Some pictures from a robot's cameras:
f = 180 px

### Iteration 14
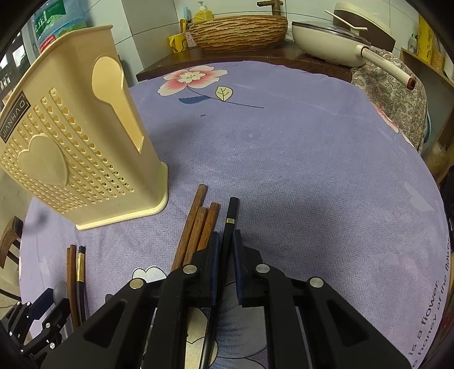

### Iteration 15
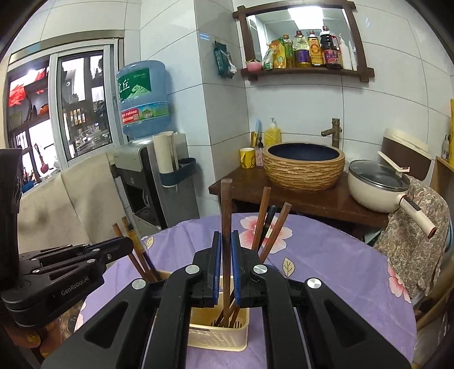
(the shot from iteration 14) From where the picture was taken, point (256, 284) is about 70 millimeters away.
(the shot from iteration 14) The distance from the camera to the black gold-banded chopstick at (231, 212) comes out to 137 millimeters.
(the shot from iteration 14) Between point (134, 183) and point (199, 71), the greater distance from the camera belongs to point (199, 71).
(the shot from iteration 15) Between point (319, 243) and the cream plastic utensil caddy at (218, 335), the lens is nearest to the cream plastic utensil caddy at (218, 335).
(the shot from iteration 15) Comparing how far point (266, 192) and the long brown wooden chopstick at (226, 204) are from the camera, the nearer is the long brown wooden chopstick at (226, 204).
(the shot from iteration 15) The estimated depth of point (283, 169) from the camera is 624 millimeters.
